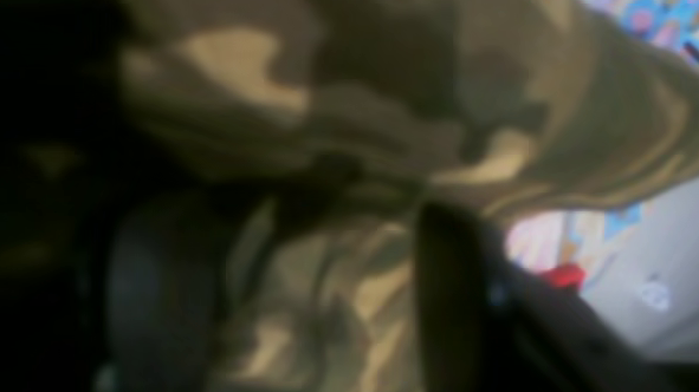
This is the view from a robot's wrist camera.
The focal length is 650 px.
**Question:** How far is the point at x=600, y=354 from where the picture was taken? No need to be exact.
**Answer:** 8 centimeters

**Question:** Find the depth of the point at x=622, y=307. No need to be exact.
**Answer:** 38 centimeters

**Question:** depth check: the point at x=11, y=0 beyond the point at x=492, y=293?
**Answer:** yes

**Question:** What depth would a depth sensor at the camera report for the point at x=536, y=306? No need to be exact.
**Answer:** 8 centimeters

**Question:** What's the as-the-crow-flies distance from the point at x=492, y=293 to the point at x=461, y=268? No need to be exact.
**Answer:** 1 centimeter

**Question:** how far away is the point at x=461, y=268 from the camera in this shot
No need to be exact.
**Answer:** 10 centimeters

